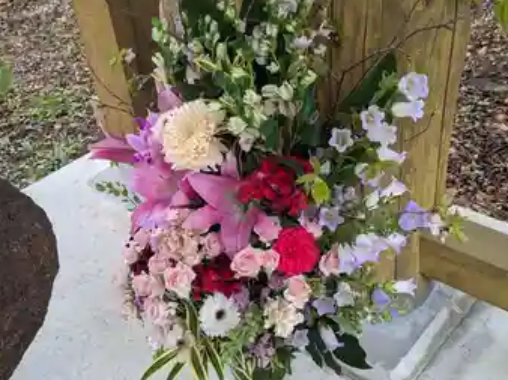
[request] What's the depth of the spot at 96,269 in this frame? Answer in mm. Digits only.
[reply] 1948
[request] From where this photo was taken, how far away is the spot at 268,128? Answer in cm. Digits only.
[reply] 131
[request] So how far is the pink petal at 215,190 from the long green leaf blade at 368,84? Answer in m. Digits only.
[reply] 0.23
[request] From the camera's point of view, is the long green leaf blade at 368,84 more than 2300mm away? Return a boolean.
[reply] False
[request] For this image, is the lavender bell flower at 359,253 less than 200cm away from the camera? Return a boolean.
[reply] True
